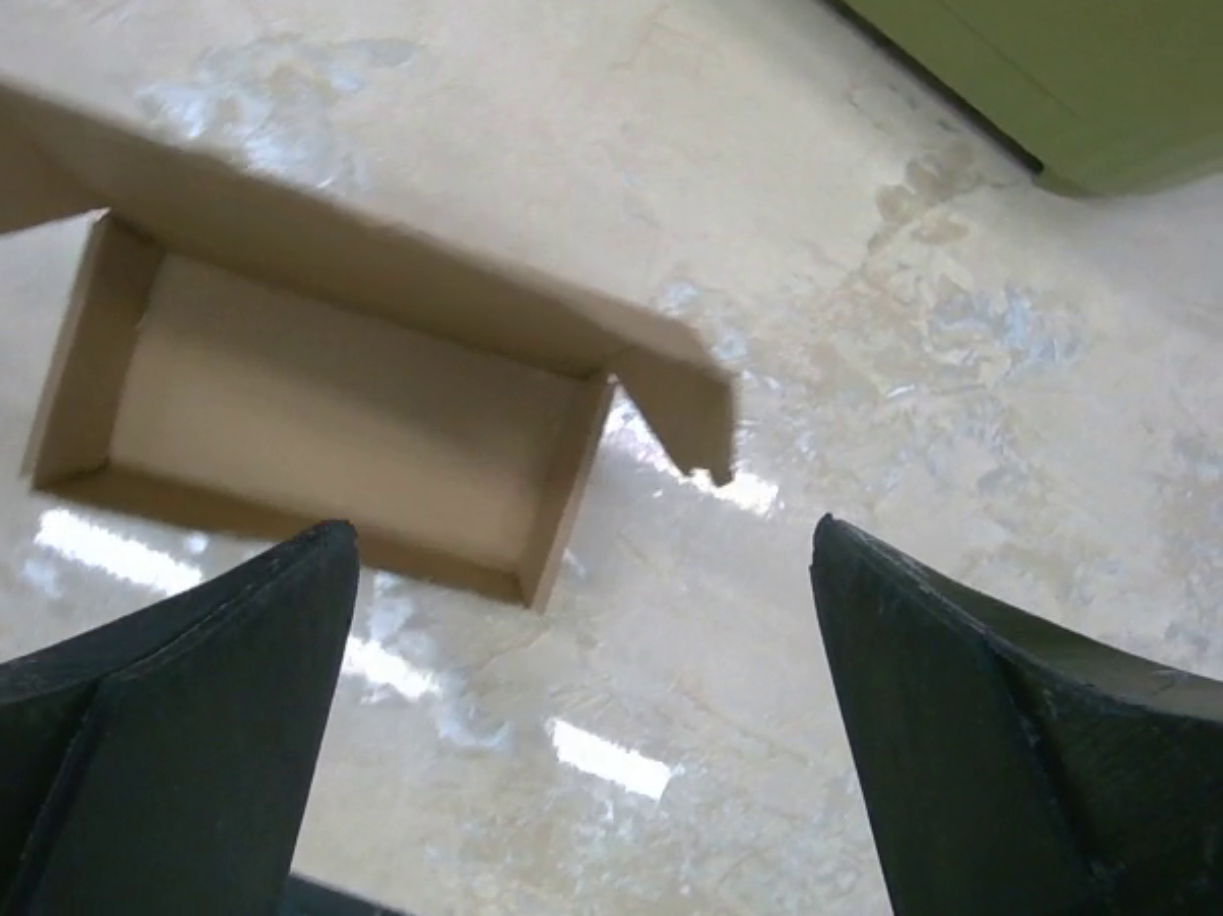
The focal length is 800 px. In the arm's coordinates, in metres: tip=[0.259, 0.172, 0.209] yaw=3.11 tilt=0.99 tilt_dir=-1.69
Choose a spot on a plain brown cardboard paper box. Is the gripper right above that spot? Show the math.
Plain brown cardboard paper box: at (281, 358)
Going straight down, the gripper lands at: (524, 533)
Error right in the image ≈ -0.101 m
Error up in the image ≈ 0.071 m
Image right, in the arm's axes = (cos(yaw), sin(yaw)) = (cos(3.11), sin(3.11)) = (-1.000, 0.032)
Image up, in the arm's axes = (-sin(yaw), cos(yaw)) = (-0.032, -1.000)
Move = error right × image right + error up × image up = -0.101 × (-1.000, 0.032) + 0.071 × (-0.032, -1.000) = (0.099, -0.074) m
Target = tip + move = (0.259, 0.172) + (0.099, -0.074) = (0.358, 0.098) m
Length of the move = √(0.099² + (-0.074)²) = 0.124 m
Lined up (within 0.02 m)? 0.124 ≥ 0.02, so no
